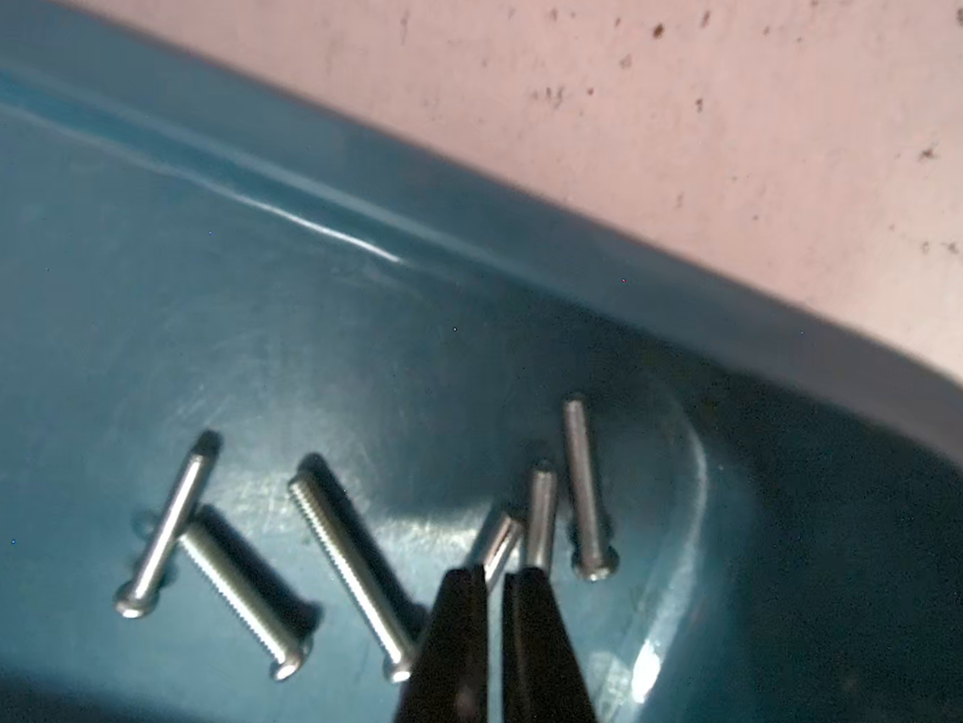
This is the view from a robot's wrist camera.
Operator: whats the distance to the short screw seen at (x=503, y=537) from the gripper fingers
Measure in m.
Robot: 0.019
